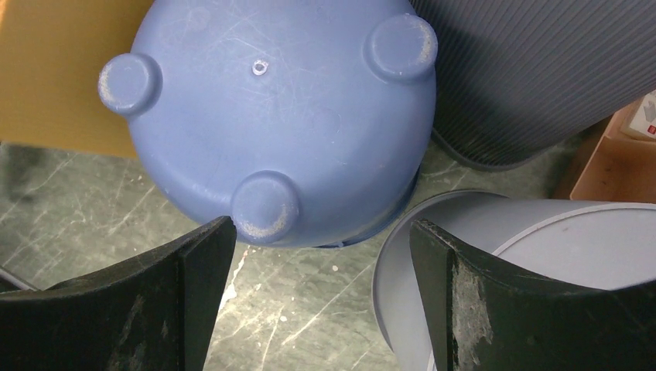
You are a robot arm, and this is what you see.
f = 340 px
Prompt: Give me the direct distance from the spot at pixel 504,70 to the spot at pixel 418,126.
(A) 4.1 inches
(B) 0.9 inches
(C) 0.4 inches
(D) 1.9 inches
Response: A

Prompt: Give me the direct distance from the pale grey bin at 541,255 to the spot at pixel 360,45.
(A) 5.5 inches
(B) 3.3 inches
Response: A

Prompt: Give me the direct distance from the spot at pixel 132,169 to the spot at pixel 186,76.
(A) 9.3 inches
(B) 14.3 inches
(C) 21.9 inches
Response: B

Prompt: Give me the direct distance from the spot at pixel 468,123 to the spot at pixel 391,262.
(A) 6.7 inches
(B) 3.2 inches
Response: A

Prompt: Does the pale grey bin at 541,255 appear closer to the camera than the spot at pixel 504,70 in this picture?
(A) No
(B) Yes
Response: B

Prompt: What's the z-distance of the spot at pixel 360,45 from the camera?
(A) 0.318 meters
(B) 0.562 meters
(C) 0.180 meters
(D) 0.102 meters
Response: C

